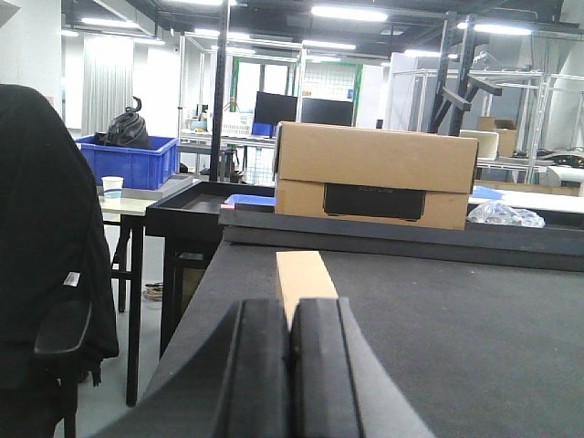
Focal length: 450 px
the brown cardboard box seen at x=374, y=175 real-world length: 0.47 metres
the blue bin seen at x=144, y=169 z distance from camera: 1.73 metres
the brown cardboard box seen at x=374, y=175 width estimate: 0.23 metres
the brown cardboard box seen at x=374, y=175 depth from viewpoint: 1.08 metres
